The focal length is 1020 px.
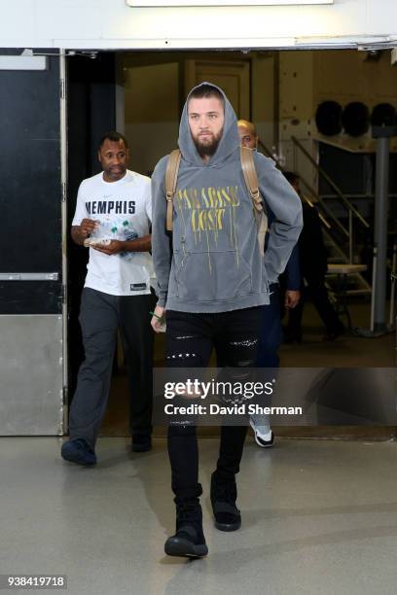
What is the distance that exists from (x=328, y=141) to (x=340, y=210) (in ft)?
3.86

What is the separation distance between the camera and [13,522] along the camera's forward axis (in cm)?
448

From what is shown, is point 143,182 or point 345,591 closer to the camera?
point 345,591

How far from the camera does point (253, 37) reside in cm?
582

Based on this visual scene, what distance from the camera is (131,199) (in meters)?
5.53

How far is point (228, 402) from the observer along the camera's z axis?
4.45 m

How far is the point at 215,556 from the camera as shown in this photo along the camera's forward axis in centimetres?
402

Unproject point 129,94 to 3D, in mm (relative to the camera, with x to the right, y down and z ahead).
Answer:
(-980, -2897, 14500)

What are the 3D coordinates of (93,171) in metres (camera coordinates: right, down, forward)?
(-0.74, -0.89, 7.21)

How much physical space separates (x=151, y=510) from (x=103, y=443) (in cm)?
141

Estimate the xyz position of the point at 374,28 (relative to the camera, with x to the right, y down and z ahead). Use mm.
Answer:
(1000, -1532, 5781)

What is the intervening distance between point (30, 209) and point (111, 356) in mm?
1095

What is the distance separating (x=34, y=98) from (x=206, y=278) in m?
2.40

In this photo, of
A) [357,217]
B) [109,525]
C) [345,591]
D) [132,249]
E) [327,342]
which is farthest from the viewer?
[357,217]

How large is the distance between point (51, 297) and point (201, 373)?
6.90 ft

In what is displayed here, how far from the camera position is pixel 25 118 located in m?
5.93

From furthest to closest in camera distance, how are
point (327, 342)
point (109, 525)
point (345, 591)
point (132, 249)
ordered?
point (327, 342), point (132, 249), point (109, 525), point (345, 591)

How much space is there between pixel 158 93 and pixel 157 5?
8993 millimetres

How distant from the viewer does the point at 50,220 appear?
19.6 feet

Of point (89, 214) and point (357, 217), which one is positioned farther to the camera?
point (357, 217)

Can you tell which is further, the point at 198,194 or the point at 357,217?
the point at 357,217

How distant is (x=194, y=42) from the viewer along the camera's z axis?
5812 mm

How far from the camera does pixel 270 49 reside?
582 cm
